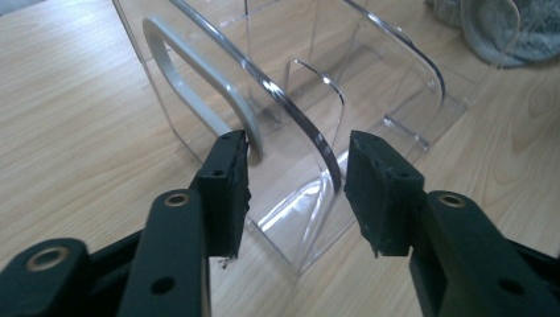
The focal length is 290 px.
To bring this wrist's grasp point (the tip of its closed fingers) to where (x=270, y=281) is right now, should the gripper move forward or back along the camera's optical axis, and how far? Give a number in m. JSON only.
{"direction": "forward", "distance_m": 0.073}

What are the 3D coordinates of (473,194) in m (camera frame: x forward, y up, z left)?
(0.226, -0.029, -0.153)

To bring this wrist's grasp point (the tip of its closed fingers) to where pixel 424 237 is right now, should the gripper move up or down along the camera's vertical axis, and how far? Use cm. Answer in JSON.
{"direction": "down", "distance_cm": 1.8}

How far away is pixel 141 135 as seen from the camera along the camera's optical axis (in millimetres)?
243

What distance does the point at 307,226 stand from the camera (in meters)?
0.206

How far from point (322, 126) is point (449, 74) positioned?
0.162 meters

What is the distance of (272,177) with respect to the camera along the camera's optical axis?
8.86 inches

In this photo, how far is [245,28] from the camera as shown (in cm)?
32.8

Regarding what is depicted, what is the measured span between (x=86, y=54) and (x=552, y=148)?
45.7cm

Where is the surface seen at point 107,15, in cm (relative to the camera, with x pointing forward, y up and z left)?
(33.4, 16.8, 20.3)

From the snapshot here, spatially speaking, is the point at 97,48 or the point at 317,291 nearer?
the point at 317,291

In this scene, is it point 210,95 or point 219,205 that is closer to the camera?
point 219,205

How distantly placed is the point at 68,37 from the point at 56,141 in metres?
0.146

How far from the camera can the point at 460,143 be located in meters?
0.254

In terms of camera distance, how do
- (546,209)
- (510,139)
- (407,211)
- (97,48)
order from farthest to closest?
1. (97,48)
2. (510,139)
3. (546,209)
4. (407,211)

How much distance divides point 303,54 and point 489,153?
0.201m

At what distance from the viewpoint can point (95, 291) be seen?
2.42 inches

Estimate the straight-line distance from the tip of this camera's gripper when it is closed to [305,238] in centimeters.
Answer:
10.5

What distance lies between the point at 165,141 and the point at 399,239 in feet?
0.687

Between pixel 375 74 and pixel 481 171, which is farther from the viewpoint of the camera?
pixel 375 74

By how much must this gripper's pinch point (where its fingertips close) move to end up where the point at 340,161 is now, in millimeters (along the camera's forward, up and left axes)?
(124, -1, -39)

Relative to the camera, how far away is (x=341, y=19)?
1.147 ft

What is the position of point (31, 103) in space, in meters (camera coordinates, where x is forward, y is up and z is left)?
(0.257, 0.050, 0.225)

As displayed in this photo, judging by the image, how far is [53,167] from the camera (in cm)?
22.3

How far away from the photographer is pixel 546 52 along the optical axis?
1.012 feet

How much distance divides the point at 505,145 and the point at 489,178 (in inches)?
1.75

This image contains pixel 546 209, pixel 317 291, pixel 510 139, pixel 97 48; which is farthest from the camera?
pixel 97 48
